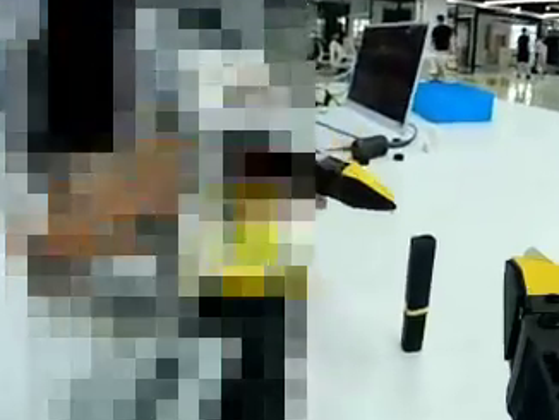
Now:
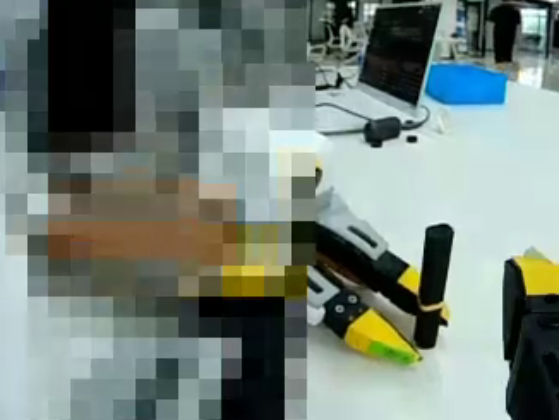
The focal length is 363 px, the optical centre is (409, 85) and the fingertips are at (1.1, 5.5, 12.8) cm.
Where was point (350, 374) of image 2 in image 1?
[339, 377]
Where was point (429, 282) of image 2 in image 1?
[414, 288]
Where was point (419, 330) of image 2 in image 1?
[406, 333]
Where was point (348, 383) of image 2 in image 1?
[338, 385]
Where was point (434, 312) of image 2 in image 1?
[420, 317]
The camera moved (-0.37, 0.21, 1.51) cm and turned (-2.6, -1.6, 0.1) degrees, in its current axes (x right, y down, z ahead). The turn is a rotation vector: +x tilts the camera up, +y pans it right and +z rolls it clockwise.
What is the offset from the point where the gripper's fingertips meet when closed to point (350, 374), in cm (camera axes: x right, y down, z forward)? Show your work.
Match in image 1: (339, 377)
Lens distortion: too large to triangulate
Depth by eye ≈ 17.7 cm
Right of the camera ≈ -3.8 cm
Down from the camera ≈ 18.7 cm
From the fingertips = (right, down, depth) - fingertips = (-3.8, 18.7, 17.7) - (1.1, 5.5, 12.8) = (-4.9, 13.2, 4.9) cm
Between the fingers? no
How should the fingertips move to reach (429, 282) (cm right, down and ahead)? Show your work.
Match in image 1: (414, 288)
Lens distortion: too large to triangulate
Depth by eye ≈ 18.6 cm
Right of the camera ≈ 1.2 cm
Down from the camera ≈ 11.3 cm
From the fingertips = (right, down, depth) - fingertips = (1.2, 11.3, 18.6) - (1.1, 5.5, 12.8) = (0.1, 5.8, 5.8) cm
Between the fingers? no
